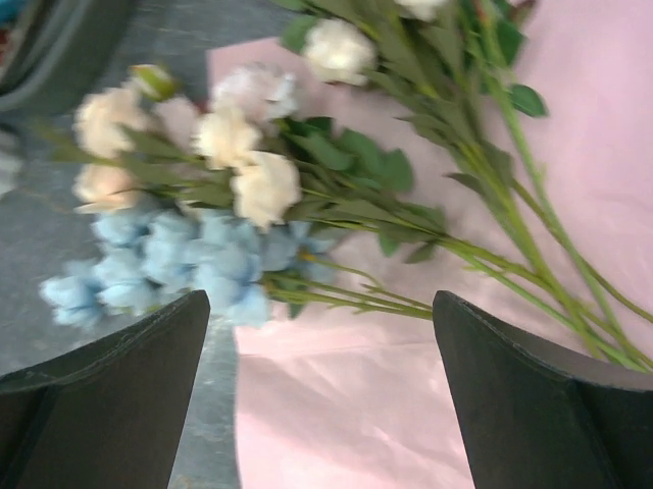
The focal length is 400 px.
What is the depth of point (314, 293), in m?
0.299
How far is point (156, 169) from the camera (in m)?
0.268
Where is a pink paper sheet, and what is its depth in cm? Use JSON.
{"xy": [345, 406], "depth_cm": 30.9}
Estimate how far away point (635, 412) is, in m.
0.053
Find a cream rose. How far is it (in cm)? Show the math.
Location: (339, 53)
Opposite edges: (307, 36), (365, 68)
Size in pixels = √((365 − 307)² + (68 − 36)²) = 66 px
Real size ≈ 4.3 cm
Depth = focal length × real size ÷ size in pixels = 400 × 4.3 ÷ 66 = 26.1 cm
